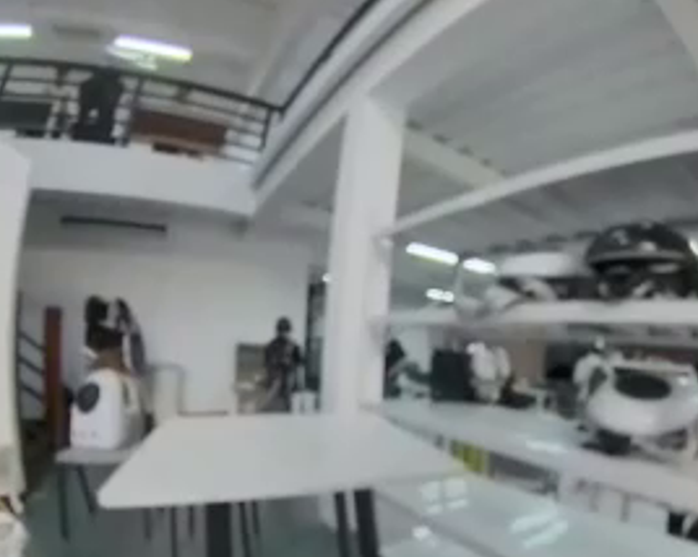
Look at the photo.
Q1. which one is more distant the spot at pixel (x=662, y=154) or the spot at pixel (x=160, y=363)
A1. the spot at pixel (x=160, y=363)

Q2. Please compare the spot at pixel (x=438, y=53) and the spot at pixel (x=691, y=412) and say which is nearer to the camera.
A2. the spot at pixel (x=691, y=412)

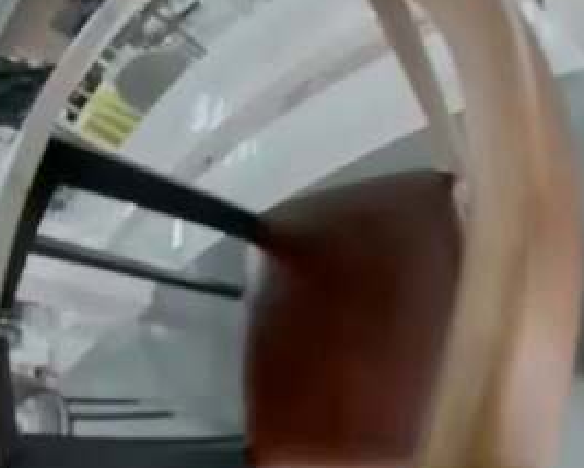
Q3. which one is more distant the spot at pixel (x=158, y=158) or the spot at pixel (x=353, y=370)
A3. the spot at pixel (x=158, y=158)

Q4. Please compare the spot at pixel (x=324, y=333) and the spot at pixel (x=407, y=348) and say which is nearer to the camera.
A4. the spot at pixel (x=407, y=348)

